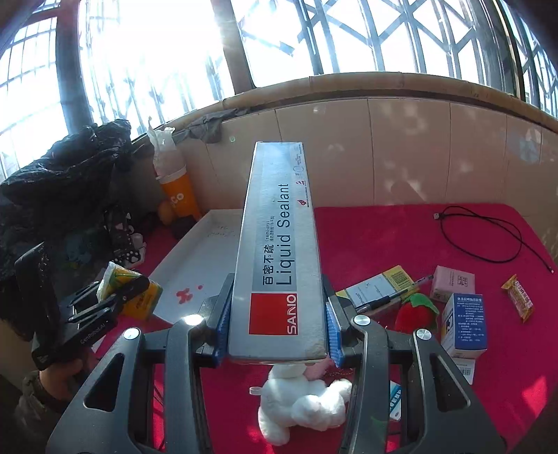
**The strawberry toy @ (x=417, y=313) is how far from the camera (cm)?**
Maybe 20.1 cm.

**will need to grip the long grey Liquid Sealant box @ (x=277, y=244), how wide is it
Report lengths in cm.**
About 4.1 cm, judging by the image.

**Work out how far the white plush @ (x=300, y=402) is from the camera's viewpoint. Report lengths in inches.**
5.8 in from the camera.

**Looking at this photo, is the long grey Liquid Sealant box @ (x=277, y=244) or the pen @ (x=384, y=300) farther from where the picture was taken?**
My answer is the pen.

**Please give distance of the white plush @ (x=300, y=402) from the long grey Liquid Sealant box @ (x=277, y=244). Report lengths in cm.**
Somewhere around 15.5 cm.

